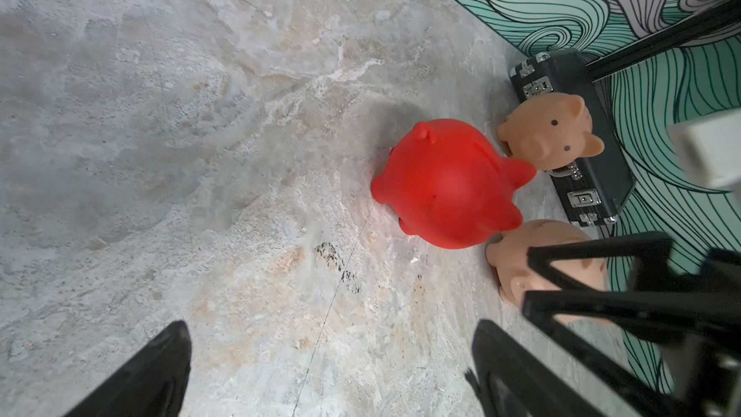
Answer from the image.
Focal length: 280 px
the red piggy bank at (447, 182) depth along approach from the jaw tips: 5.9 in.
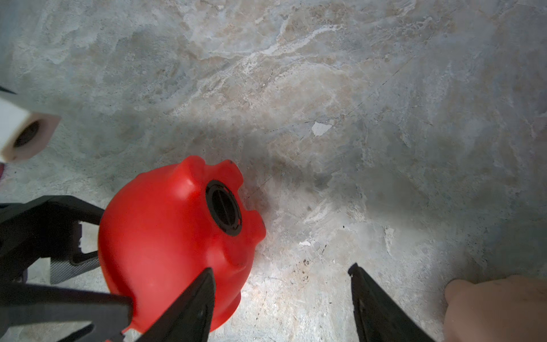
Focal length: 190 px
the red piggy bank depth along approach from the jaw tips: 1.0 in.
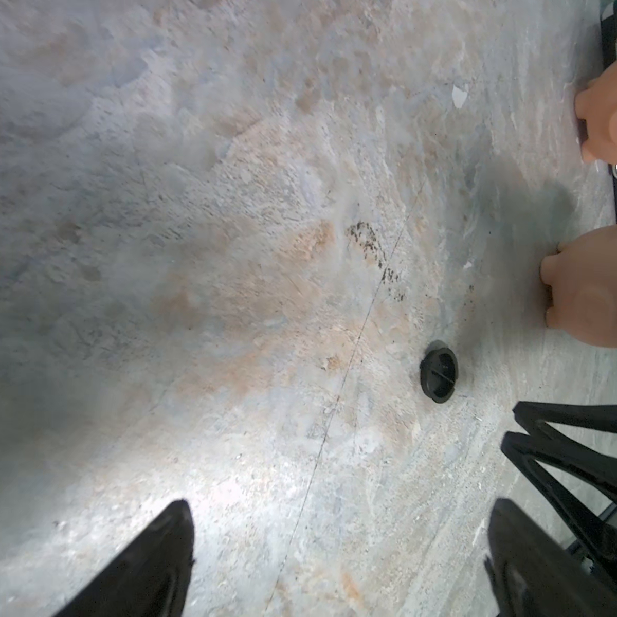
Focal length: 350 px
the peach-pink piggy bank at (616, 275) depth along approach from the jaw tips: 8.3 in.
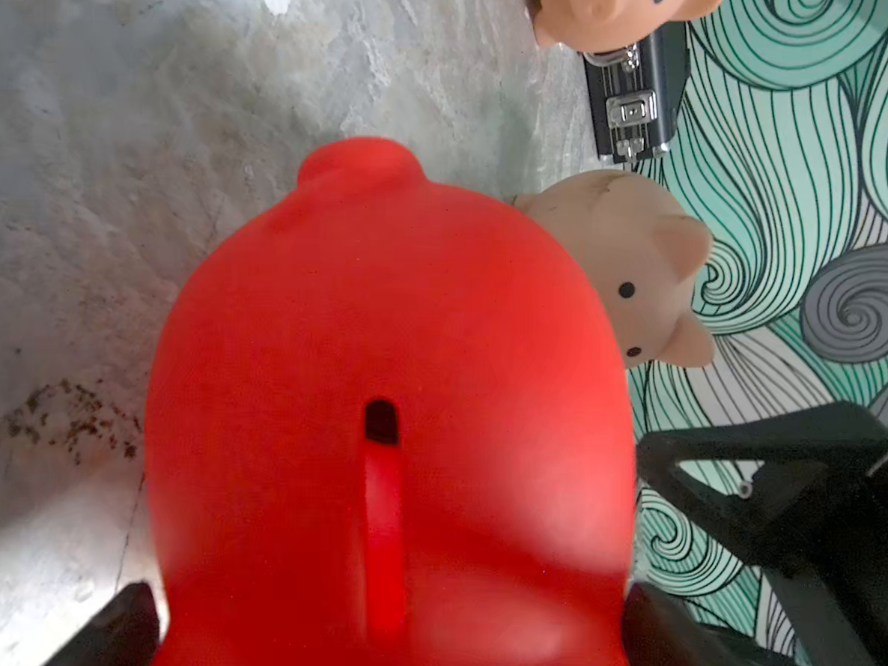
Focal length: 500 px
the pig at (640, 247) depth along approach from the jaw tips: 6.9 in.
